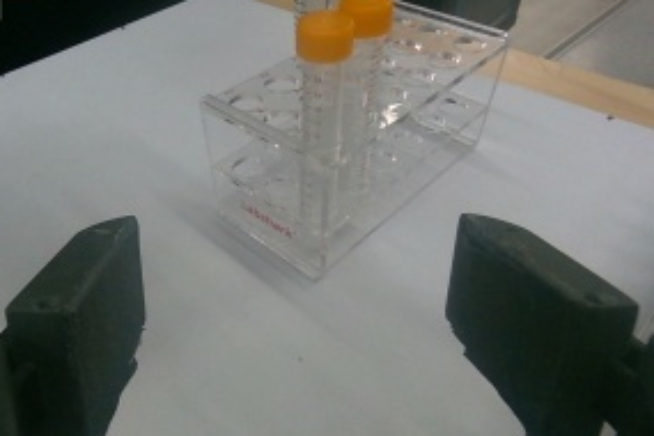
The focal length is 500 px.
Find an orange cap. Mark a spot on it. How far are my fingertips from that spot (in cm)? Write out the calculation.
Where the fingertips would meet: at (300, 283), depth ~ 11.2 cm
Orange cap: at (368, 5), depth ~ 18.6 cm
Ahead = object depth - fingertip depth = 18.6 - 11.2 = 7.4 cm
Right of the fingertips ~ 3.1 cm
Down from the fingertips ~ -10.0 cm
Straight-line distance = sqrt(ahead**2 + right**2 + down**2) = sqrt(7.4**2 + 3.1**2 + (-10.0)**2) = 12.8 cm
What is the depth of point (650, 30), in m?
1.954
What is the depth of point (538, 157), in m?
0.312
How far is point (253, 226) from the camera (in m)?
0.271
